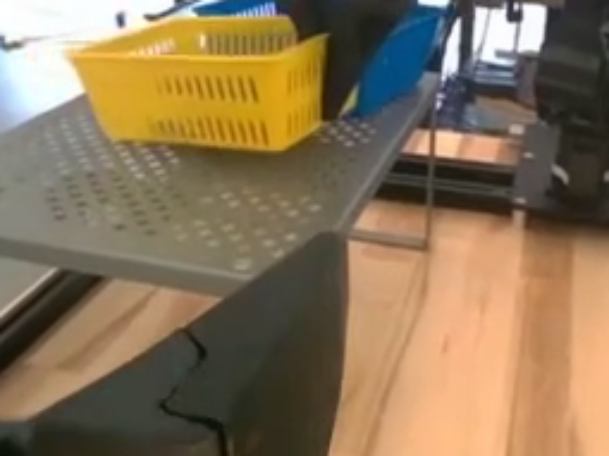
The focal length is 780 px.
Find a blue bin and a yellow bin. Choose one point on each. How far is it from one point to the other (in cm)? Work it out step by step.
Blue bin: at (400, 63), depth ≈ 53.1 cm
Yellow bin: at (197, 82), depth ≈ 41.8 cm
Difference in the image plane ≈ 10.8 cm
Depth difference = 53.1 - 41.8 = 11.3 cm
Total distance = √(difference in the image plane² + depth difference²) = √(10.8² + 11.3²) = 15.6 cm
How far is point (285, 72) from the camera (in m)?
0.41
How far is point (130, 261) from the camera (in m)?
0.34
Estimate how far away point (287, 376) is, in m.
0.07
